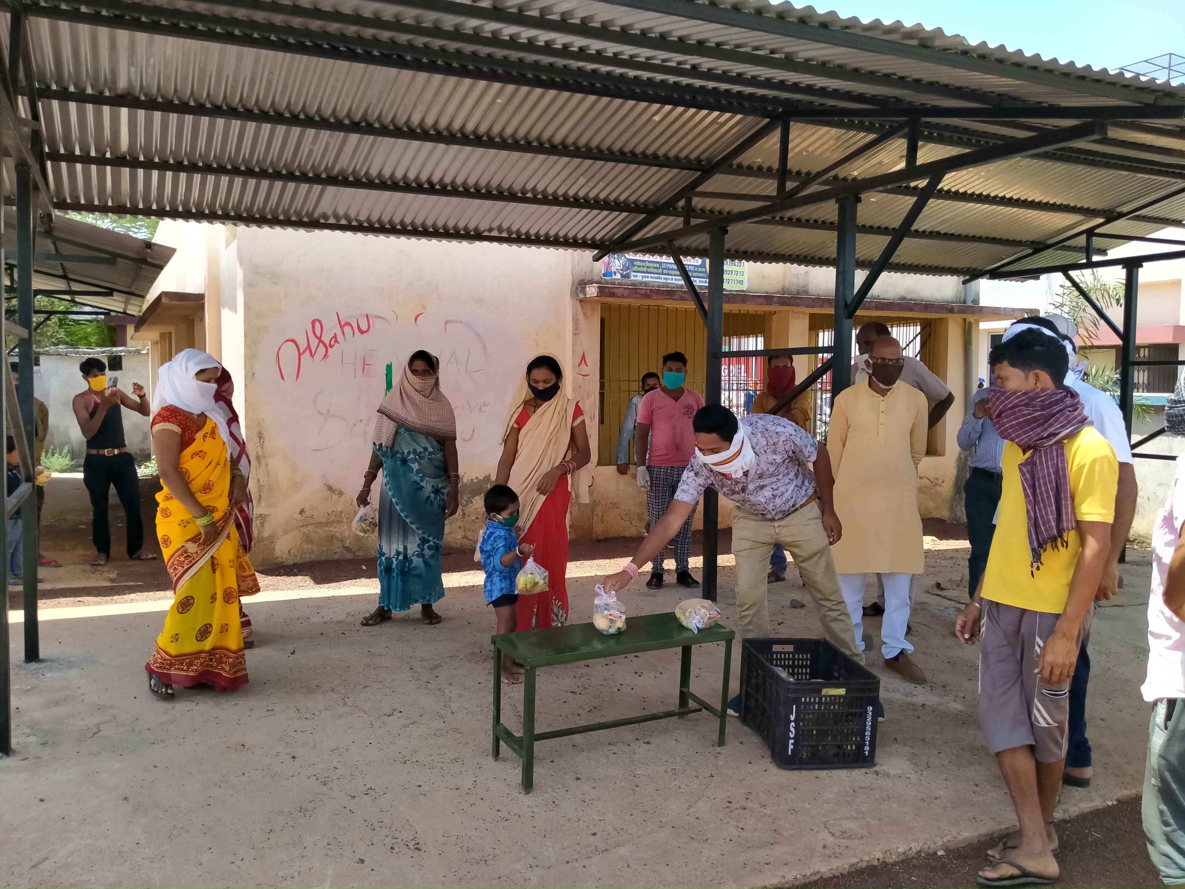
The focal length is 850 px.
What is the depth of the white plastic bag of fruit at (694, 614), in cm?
367.4
